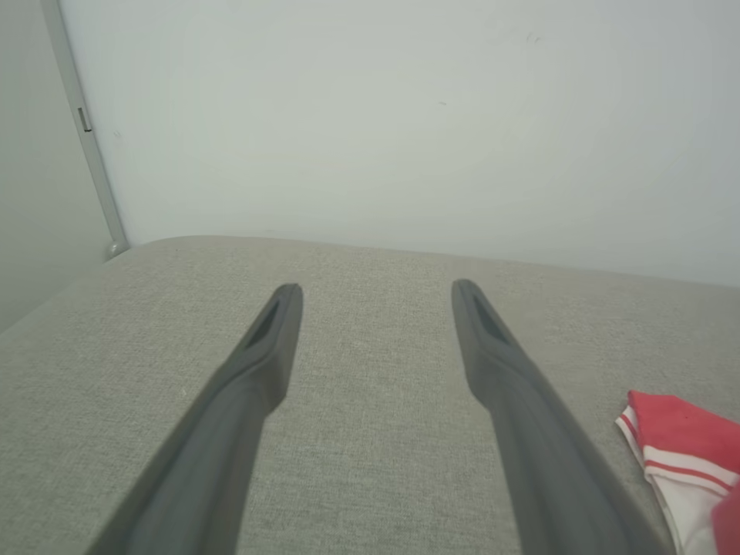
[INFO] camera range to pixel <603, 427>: 24.0 centimetres
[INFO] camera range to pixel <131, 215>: 71.6 centimetres
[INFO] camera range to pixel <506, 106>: 51.6 centimetres
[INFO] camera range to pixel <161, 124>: 61.1 centimetres
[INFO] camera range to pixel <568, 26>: 45.9 centimetres
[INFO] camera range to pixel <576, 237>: 59.0 centimetres
